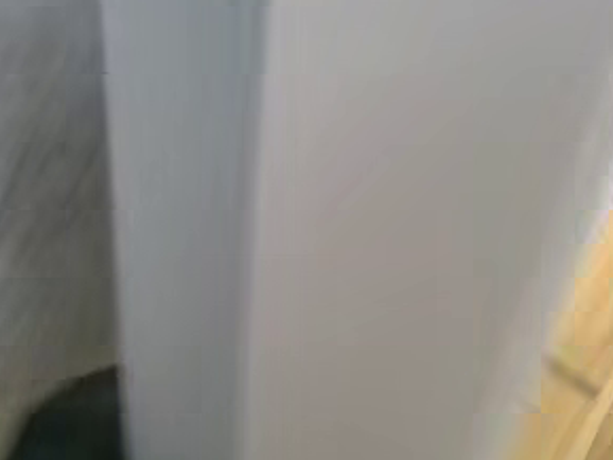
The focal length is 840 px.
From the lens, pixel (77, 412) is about 7 centimeters away.
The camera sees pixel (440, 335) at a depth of 6 centimeters.
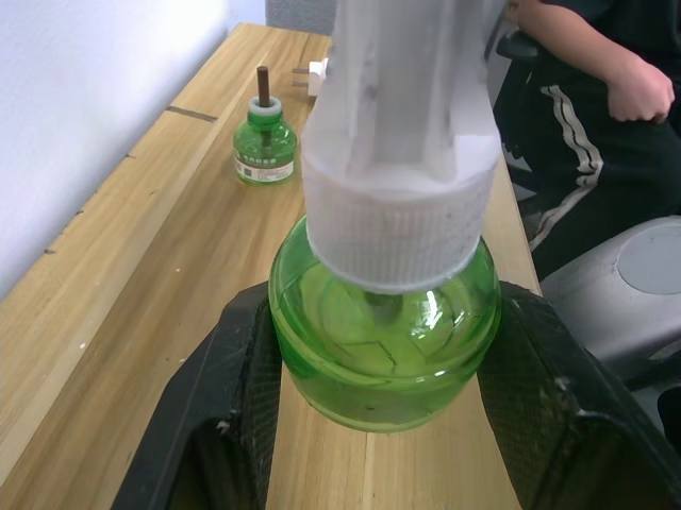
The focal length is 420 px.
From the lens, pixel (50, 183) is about 22 centimeters away.
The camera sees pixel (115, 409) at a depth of 17 centimeters.
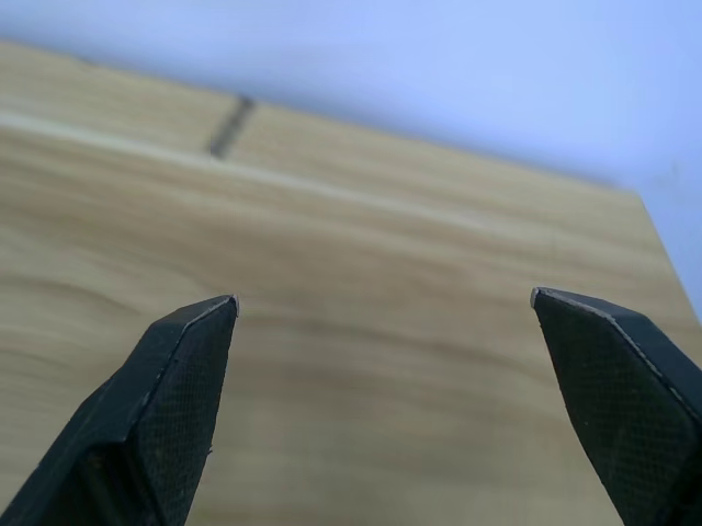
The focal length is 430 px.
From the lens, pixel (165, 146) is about 17 centimeters away.
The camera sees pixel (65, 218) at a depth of 14 centimeters.
